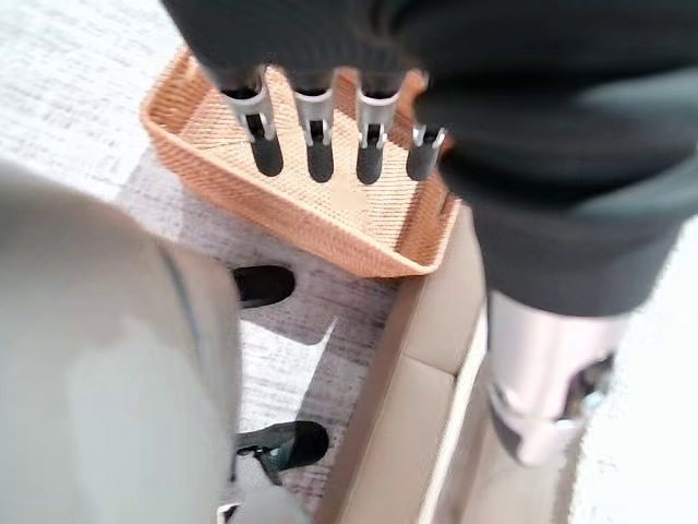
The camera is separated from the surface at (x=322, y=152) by 16.5 centimeters.
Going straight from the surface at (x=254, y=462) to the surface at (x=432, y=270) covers 35.0 centimeters.
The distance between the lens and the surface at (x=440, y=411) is 40.3 centimeters.
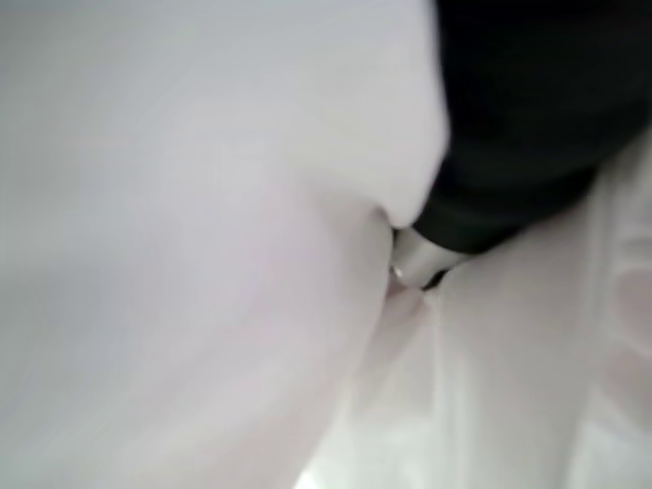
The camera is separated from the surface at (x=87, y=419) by 8.0 centimeters.
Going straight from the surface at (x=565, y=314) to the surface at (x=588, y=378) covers 1.3 centimeters.
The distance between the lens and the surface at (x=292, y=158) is 6.1 centimeters.
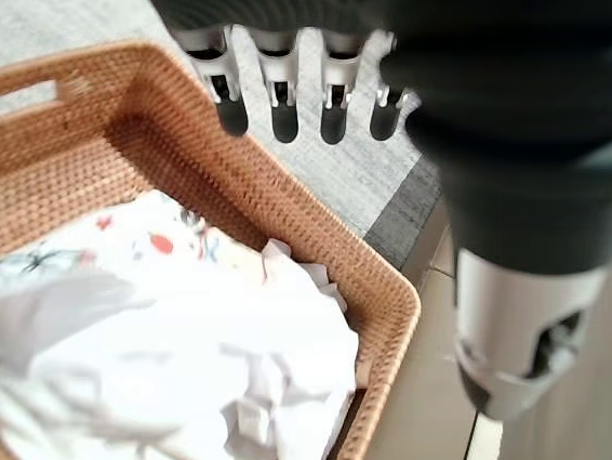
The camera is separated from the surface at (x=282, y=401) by 25.7 centimeters.
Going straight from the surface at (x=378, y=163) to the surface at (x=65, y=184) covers 59.3 centimeters.
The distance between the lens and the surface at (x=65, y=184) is 33.8 centimeters.
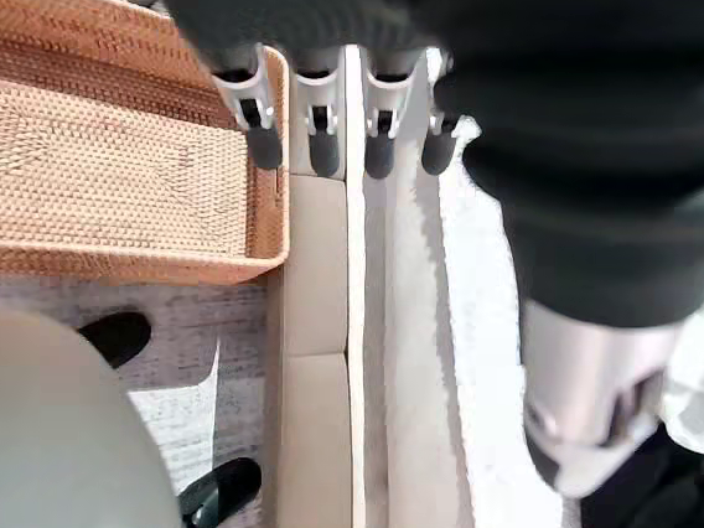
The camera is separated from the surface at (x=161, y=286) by 58.6 centimeters.
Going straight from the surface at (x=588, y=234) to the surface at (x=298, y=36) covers 5.6 centimeters.
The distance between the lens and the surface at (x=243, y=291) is 63.3 centimeters.
